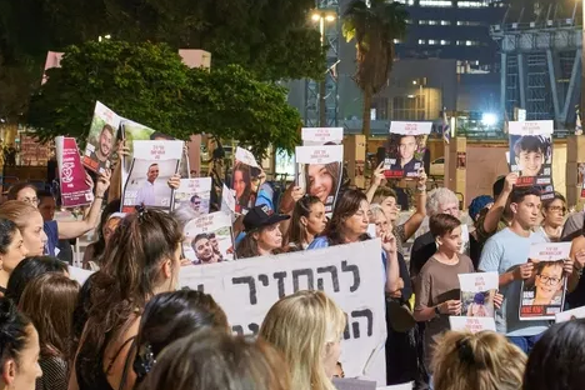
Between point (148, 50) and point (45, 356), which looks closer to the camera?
point (45, 356)

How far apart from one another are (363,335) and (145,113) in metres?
35.8

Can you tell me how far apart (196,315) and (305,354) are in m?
0.41

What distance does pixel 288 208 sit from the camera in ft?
44.9

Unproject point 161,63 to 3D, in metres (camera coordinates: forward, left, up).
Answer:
(43.03, 4.11, 4.16)

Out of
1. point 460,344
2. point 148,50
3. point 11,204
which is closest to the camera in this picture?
point 460,344

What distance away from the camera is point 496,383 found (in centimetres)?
363

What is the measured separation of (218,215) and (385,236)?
1.32 metres

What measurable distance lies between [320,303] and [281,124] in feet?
127

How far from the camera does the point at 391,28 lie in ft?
208

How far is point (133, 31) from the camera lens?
61.5 m

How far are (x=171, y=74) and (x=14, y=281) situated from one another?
36446 mm

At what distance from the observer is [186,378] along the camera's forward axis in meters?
2.27

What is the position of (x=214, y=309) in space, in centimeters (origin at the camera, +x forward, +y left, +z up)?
(425, 24, -36)

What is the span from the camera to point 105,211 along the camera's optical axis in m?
13.2

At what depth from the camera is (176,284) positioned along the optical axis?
18.4 feet

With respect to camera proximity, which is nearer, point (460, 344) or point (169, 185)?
point (460, 344)

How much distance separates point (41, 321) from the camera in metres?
5.82

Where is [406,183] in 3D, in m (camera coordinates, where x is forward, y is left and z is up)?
(13.60, -1.15, 0.12)

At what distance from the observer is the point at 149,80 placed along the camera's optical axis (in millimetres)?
42660

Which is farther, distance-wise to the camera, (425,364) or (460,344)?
(425,364)

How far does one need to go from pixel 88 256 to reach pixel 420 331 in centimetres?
239

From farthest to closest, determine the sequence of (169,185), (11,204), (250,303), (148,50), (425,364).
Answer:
(148,50), (169,185), (425,364), (11,204), (250,303)
